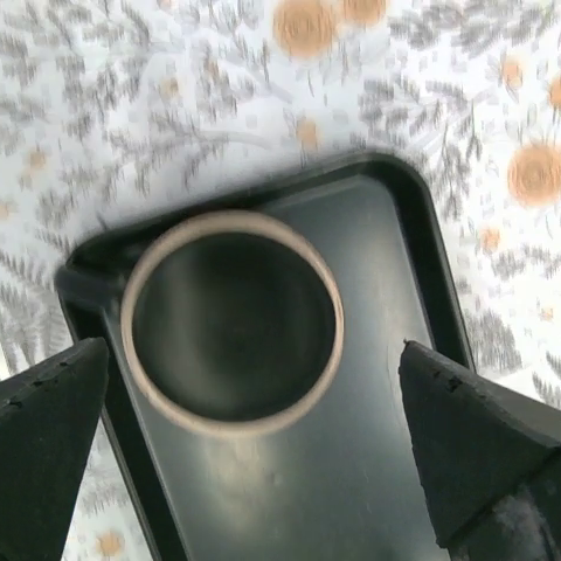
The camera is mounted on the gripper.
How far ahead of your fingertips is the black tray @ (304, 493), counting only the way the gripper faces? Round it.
3 centimeters
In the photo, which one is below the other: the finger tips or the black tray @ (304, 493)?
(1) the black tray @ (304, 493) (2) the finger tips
(1) the black tray @ (304, 493)
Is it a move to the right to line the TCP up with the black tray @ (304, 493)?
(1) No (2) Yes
(2) Yes
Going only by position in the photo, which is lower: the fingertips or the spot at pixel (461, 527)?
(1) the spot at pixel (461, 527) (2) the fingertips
(1) the spot at pixel (461, 527)
